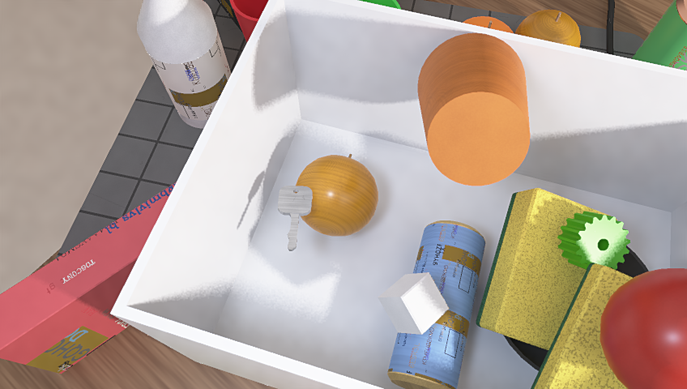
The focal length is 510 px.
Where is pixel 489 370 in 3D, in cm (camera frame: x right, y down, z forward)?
(12.0, 14.4, 42.1)

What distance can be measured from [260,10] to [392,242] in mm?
270

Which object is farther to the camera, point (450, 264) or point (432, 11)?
point (432, 11)

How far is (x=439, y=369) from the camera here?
1.221ft

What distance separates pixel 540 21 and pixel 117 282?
0.455m

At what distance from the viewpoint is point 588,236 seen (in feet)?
1.162

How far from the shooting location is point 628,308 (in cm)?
27.6

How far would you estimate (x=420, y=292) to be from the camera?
35.8 cm

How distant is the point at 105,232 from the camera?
1.248 ft

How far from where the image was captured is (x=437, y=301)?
14.34 inches

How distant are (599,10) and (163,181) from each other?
525 millimetres

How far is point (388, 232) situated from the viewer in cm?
47.5

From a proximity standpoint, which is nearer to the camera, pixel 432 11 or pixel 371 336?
pixel 371 336

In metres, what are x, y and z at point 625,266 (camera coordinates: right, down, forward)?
(0.239, 0.061, 0.435)

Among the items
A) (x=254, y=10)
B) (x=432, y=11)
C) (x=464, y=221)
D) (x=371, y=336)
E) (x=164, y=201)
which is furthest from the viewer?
(x=432, y=11)

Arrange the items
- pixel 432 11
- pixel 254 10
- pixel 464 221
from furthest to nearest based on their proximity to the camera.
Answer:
pixel 432 11 > pixel 254 10 > pixel 464 221

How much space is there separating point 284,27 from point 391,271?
227 millimetres

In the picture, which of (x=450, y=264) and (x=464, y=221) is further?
(x=464, y=221)

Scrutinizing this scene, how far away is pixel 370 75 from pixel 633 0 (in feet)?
1.255

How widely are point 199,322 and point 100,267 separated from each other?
0.274 ft

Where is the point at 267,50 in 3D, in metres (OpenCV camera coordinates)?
(-0.057, -0.108, 0.386)

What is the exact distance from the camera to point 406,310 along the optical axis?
13.93 inches

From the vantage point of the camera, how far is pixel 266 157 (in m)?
0.453
